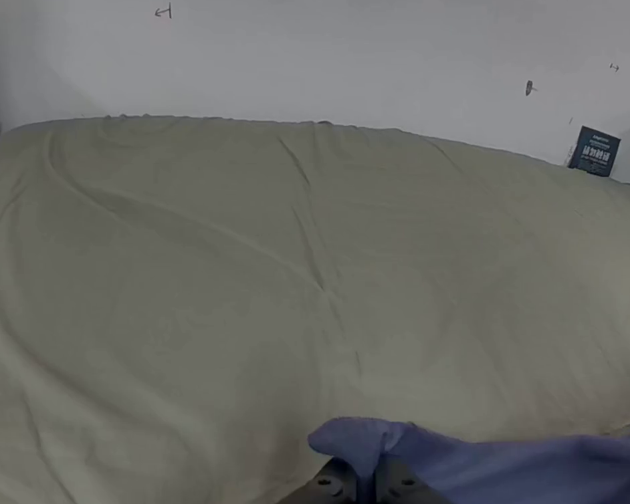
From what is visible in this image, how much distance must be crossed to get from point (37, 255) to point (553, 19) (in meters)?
1.21

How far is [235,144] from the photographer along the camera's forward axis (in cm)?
70.1

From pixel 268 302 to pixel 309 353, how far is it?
0.07m

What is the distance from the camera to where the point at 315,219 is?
1.546ft

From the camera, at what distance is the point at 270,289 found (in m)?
0.35

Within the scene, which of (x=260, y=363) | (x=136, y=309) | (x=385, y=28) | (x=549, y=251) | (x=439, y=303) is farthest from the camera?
(x=385, y=28)

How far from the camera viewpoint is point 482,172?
2.364 ft

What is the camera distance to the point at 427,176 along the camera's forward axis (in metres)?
0.65

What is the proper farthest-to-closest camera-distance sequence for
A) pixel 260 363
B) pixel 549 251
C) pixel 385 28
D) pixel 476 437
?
pixel 385 28 → pixel 549 251 → pixel 260 363 → pixel 476 437

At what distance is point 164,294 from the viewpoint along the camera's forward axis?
335 mm

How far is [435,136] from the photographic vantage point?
3.238ft

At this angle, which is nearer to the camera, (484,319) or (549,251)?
(484,319)

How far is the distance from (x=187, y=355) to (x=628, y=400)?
0.40 metres

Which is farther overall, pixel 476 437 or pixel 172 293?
pixel 172 293

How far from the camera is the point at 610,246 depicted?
51.0cm

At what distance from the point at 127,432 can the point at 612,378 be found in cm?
42.8

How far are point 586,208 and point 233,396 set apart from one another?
29.47 inches

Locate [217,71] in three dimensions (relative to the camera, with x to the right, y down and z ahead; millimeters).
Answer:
(-258, -466, 906)

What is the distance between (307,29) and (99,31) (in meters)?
0.56

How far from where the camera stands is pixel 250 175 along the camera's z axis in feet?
1.89

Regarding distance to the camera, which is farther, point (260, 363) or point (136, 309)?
point (136, 309)

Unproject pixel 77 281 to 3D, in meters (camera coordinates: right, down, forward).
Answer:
(-0.242, 0.023, 0.340)

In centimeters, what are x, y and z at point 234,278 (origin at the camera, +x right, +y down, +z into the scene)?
(-7.8, 2.4, 36.2)
